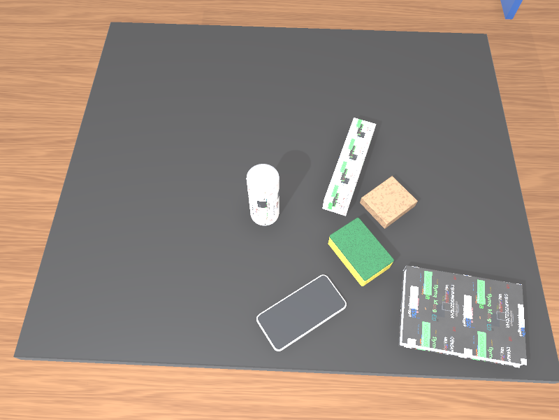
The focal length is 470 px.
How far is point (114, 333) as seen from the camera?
781mm

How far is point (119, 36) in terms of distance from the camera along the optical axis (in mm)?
1092

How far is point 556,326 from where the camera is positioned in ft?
5.147

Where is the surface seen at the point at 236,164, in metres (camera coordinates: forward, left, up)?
(0.933, 0.085, 0.090)

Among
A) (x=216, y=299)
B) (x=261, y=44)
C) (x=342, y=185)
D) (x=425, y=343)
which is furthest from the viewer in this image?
(x=261, y=44)

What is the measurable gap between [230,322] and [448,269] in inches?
15.38

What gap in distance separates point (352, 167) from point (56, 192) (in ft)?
4.407

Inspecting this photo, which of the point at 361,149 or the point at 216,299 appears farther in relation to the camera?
the point at 361,149

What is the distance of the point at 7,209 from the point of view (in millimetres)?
1764

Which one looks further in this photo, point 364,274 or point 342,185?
point 342,185

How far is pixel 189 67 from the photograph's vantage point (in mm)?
1049

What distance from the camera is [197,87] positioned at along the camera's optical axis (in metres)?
1.022

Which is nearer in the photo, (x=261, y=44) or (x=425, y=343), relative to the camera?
(x=425, y=343)

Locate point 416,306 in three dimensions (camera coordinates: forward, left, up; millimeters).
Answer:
(776, -225, -159)

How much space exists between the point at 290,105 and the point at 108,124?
1.243ft

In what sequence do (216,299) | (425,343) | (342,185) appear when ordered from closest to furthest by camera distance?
1. (425,343)
2. (216,299)
3. (342,185)

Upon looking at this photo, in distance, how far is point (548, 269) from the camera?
166.0 centimetres

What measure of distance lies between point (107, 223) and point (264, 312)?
336 mm

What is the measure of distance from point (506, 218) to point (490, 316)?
0.682ft

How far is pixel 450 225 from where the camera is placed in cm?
87.3

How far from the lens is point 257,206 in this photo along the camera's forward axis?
80.3 cm

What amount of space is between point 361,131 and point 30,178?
1.439 metres

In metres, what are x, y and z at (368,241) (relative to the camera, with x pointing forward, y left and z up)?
(0.819, -0.154, -0.055)
